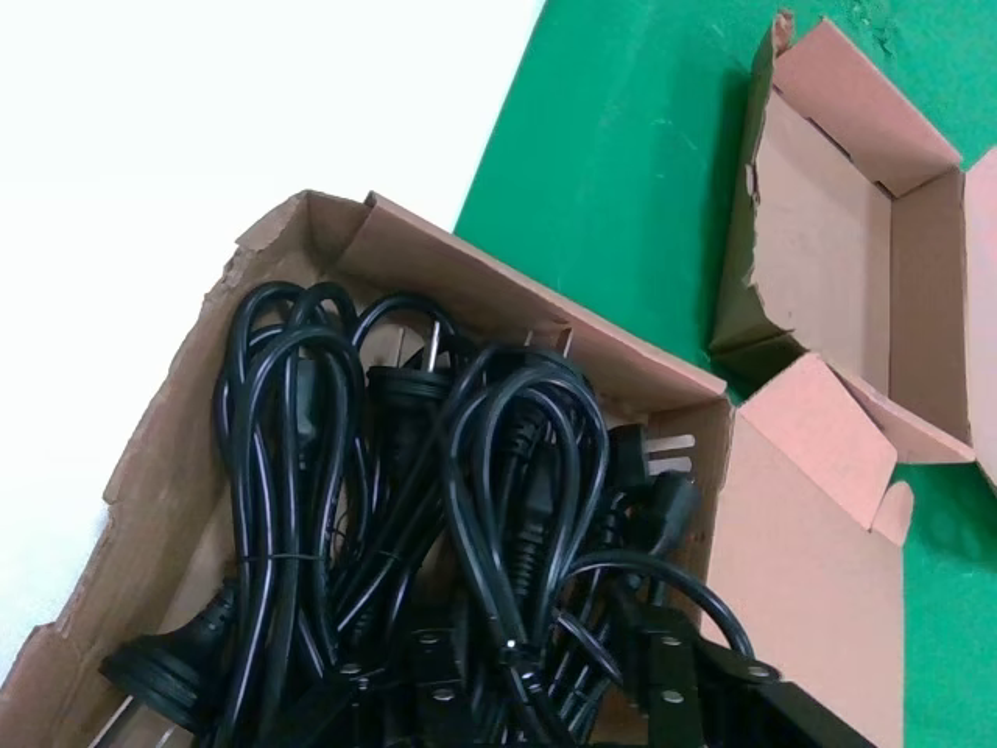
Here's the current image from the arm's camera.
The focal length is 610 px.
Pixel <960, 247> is 4.6 centimetres above the tabletop.
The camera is 24.3 centimetres above the tabletop.
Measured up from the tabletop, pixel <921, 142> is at 4.3 centimetres.
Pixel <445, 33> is 0.0 centimetres above the tabletop.
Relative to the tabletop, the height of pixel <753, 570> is 4.0 centimetres.
